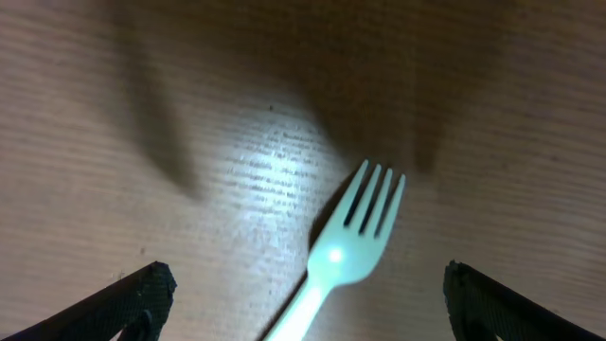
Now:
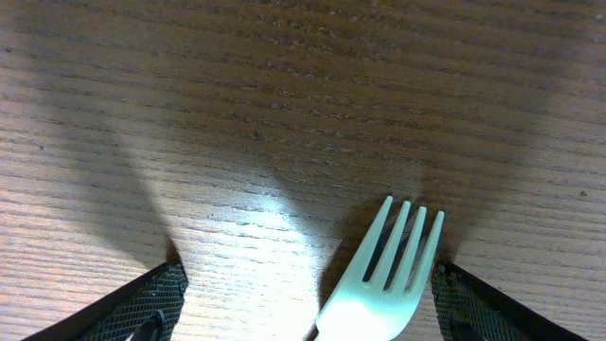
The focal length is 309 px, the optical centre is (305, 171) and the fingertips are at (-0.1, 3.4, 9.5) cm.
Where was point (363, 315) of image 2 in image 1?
[342, 255]
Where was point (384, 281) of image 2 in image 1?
[359, 226]
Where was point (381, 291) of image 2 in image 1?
[357, 234]
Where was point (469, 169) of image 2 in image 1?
[422, 142]
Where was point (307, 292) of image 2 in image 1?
[299, 238]
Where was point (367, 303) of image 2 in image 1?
[346, 245]
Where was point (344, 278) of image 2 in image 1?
[328, 223]
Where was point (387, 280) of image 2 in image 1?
[362, 225]
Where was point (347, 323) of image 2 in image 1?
[330, 261]
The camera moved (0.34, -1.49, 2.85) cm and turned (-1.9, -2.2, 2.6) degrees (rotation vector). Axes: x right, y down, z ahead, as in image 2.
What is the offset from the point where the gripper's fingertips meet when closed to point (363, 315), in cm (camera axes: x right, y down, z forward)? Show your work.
Same point in image 1: (342, 255)
Lens distortion: small
Corrected for the turn = (342, 255) rotated by (1.9, 2.2, -2.6) degrees = (357, 243)
Parallax in y = 243 - 315 = -72 px
Pixels from centre = 243 - 171 = 72 px
Depth = (focal length · move down - pixels from centre · move ahead) / parallax = (309 · (-1.49) - 72 · 2.85) / (-72) = (-460.41 - 205.2) / (-72) = -665.61 / (-72) = 9.2 cm
Right of the camera = (x - centre x) · depth / focal length = (363 - 305) · 9.2 / 309 = 1.7 cm
Down from the camera = (y - centre y) · depth / focal length = (315 - 171) · 9.2 / 309 = 4.3 cm
Offset = (right, down, depth) - fingertips = (1.7, 4.3, 9.2) - (-0.1, 3.4, 9.5) = (1.8, 0.9, -0.3) cm
Would the fingertips close on that exact spot? yes
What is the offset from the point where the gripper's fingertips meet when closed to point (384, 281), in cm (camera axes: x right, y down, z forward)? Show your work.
Same point in image 1: (359, 226)
Lens distortion: small
Corrected for the turn = (359, 226) rotated by (1.9, 2.2, -2.6) degrees = (373, 213)
Parallax in y = 213 - 281 = -68 px
Pixels from centre = 213 - 171 = 42 px
Depth = (focal length · move down - pixels from centre · move ahead) / parallax = (309 · (-1.49) - 42 · 2.85) / (-68) = (-460.41 - 119.7) / (-68) = -580.11 / (-68) = 8.5 cm
Right of the camera = (x - centre x) · depth / focal length = (384 - 305) · 8.5 / 309 = 2.2 cm
Down from the camera = (y - centre y) · depth / focal length = (281 - 171) · 8.5 / 309 = 3.0 cm
Offset = (right, down, depth) - fingertips = (2.2, 3.0, 8.5) - (-0.1, 3.4, 9.5) = (2.3, -0.4, -1.0) cm
Would the fingertips close on that exact spot? maybe
